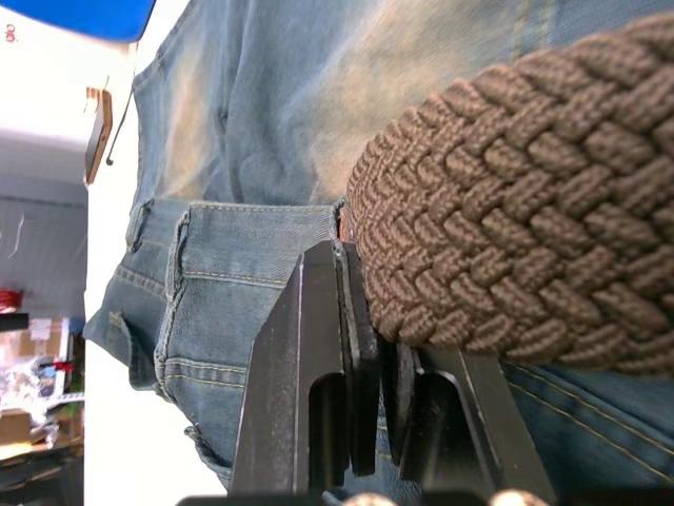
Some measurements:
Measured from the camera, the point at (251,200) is 23 centimetres away.
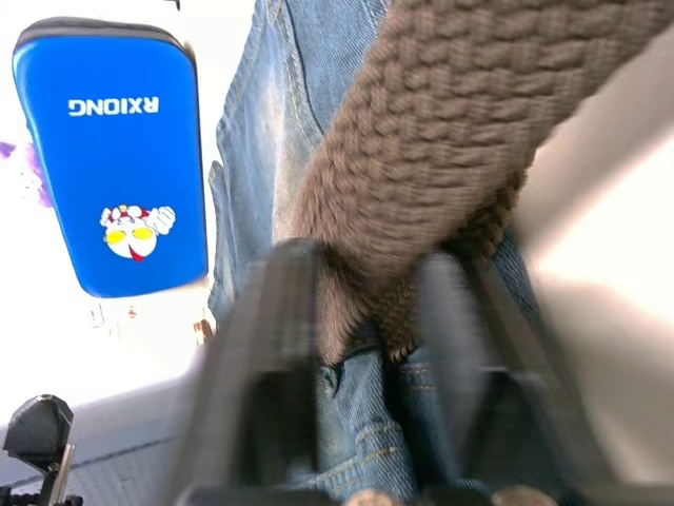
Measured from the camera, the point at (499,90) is 6 centimetres away.
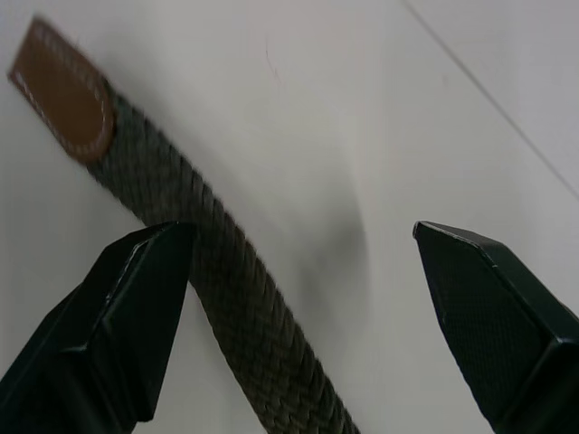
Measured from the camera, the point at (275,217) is 12 centimetres away.
